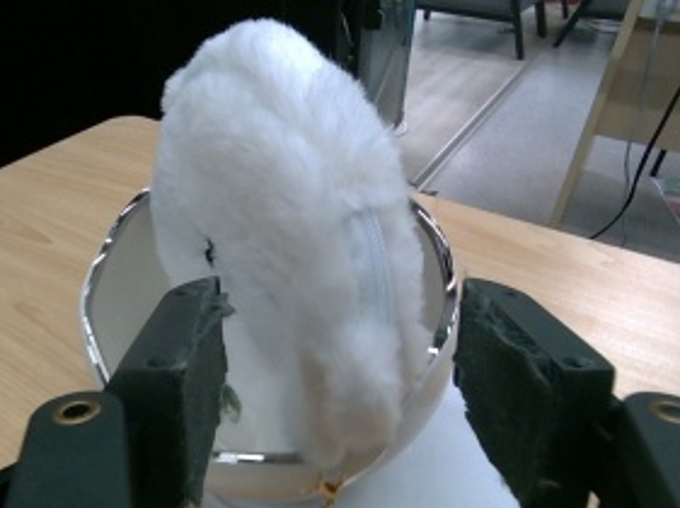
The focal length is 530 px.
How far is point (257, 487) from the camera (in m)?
0.163
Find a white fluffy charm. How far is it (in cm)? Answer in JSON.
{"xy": [279, 189], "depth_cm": 11.5}
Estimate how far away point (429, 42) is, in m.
3.038
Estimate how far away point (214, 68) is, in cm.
13.4
